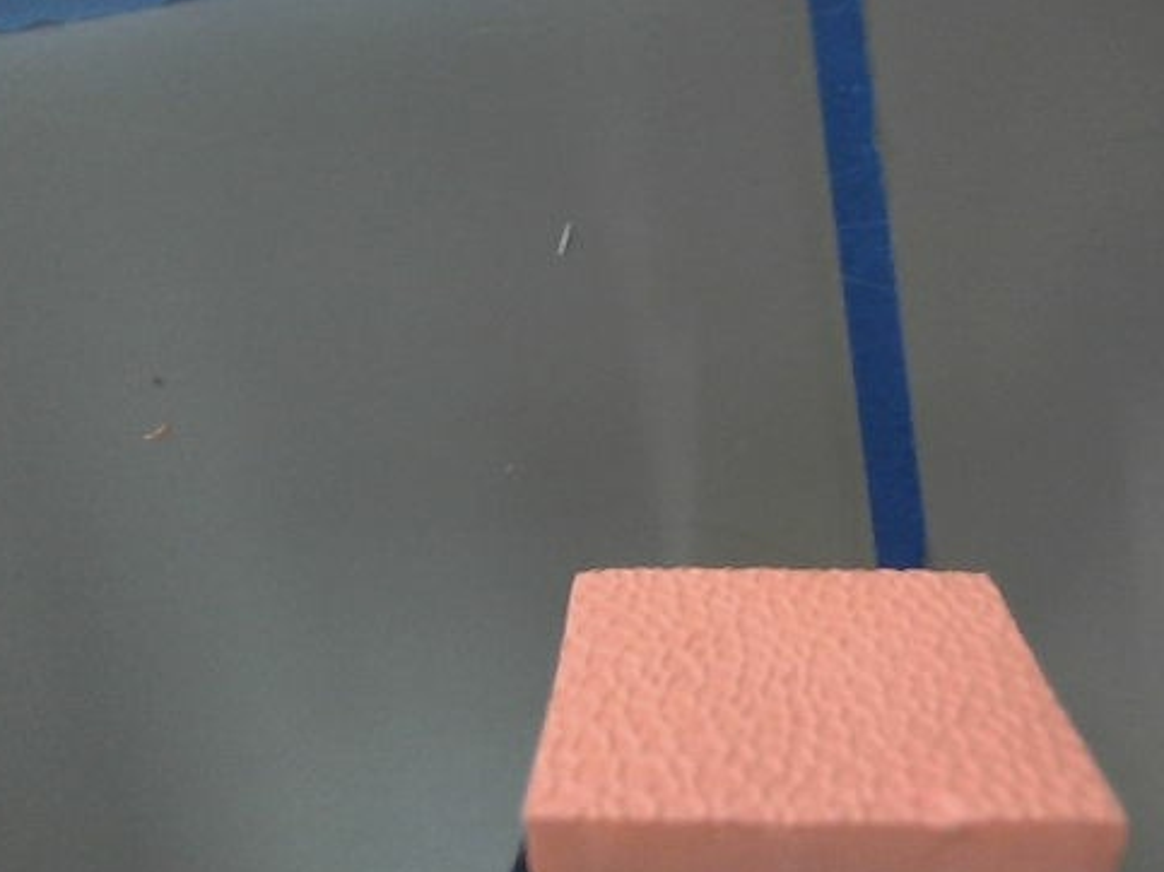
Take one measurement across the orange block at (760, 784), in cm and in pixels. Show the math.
Physical size ≈ 5.8 cm
Edges: (531, 784), (1107, 784)
Size in pixels = 1107 - 531 = 576 px
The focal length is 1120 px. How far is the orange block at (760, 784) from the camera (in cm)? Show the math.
Depth = focal length × physical size / size in pixels = 1120 × 5.8 / 576 = 11.3 cm
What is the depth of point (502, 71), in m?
0.21
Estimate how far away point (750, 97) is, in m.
0.20
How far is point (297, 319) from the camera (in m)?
0.21
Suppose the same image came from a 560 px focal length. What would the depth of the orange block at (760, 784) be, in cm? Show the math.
Depth = focal length × physical size / size in pixels = 560 × 5.8 / 576 = 5.6 cm
